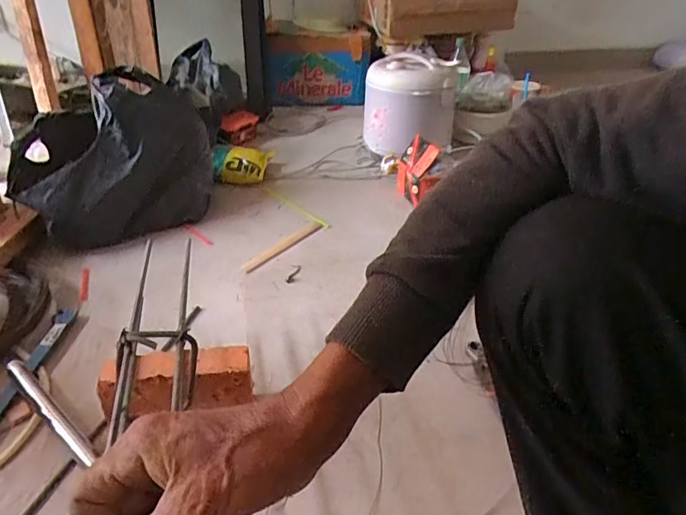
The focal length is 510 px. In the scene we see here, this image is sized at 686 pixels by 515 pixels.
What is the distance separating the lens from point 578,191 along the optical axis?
0.291 m

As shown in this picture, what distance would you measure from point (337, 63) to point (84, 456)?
1.505 meters

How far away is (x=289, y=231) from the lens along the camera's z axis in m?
1.130

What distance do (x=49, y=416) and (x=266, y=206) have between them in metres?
0.677

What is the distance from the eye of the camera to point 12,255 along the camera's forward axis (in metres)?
0.907

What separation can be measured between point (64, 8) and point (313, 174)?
93.2 cm

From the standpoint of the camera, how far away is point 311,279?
95.7 cm

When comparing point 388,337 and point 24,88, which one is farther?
point 24,88

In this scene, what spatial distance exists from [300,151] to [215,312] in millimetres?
681

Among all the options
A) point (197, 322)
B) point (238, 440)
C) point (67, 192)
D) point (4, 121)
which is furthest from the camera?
point (4, 121)

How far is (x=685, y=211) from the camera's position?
263mm

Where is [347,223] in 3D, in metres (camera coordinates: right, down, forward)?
(0.010, -0.076, 1.132)

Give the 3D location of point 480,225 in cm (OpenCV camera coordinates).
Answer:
(8.1, -1.9, 30.1)

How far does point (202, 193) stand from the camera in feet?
3.750

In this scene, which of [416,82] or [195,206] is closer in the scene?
[195,206]

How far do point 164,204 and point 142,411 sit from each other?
57.2 centimetres

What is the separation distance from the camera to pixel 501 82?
5.293 ft

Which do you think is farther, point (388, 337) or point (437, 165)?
point (437, 165)

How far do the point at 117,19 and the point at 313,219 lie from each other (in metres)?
0.816

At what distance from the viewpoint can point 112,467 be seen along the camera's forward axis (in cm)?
26.2

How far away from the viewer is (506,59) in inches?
83.25

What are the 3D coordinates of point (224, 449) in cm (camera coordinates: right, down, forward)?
(-6.0, 9.7, 25.7)

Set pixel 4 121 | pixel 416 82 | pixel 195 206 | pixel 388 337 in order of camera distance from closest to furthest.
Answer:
pixel 388 337 → pixel 195 206 → pixel 416 82 → pixel 4 121
